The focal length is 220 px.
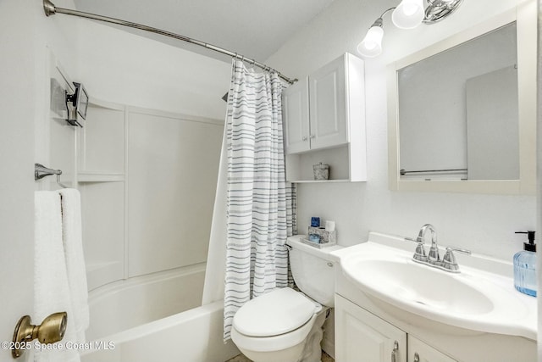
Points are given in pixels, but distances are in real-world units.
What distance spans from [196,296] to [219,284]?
69 centimetres

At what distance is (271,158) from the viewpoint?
1609 mm

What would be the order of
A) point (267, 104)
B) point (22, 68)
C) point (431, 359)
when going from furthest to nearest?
1. point (267, 104)
2. point (431, 359)
3. point (22, 68)

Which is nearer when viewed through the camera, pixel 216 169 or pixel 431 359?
pixel 431 359

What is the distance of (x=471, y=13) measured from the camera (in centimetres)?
94

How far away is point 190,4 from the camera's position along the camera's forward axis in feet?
5.11

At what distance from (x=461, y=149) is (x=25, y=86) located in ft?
4.66

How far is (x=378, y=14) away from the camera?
1.27m

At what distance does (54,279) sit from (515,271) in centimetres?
156

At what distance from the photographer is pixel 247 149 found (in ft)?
4.81

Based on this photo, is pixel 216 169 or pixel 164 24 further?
pixel 216 169

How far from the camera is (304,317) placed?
48.0 inches

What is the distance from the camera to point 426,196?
42.8 inches

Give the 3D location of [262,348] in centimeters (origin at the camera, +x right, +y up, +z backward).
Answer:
(-4, -81, -108)

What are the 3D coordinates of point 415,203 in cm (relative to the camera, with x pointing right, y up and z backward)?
(72, -11, -112)

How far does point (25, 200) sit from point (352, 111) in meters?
1.36

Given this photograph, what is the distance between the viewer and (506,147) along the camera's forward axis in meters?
0.84

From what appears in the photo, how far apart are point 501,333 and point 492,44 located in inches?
40.1

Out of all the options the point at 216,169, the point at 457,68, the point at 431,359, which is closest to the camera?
the point at 431,359

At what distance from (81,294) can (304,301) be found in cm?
114

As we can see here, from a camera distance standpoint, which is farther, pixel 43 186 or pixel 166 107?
pixel 166 107

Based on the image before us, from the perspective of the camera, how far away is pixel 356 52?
141cm

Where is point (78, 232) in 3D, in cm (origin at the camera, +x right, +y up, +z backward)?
(-88, -24, -103)
